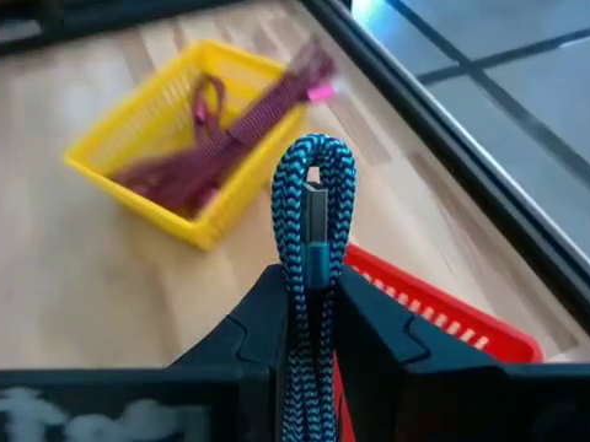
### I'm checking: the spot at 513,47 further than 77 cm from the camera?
yes

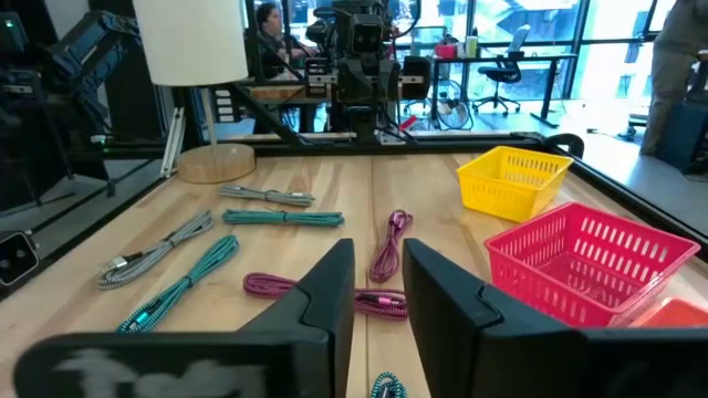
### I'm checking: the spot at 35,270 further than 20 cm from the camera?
yes

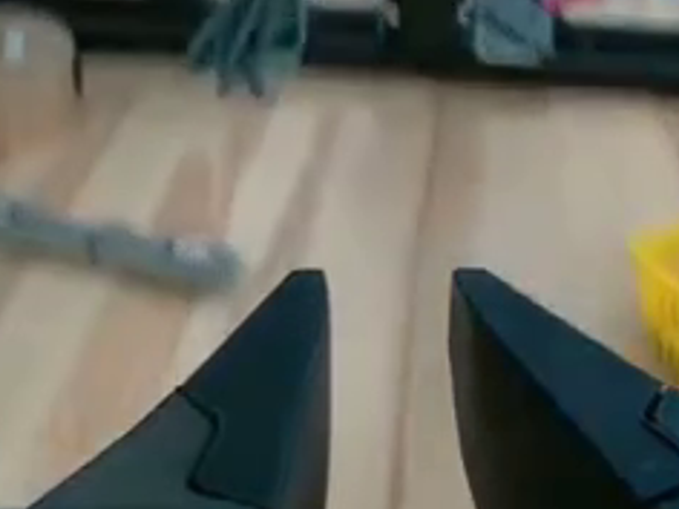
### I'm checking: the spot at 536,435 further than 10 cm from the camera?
no

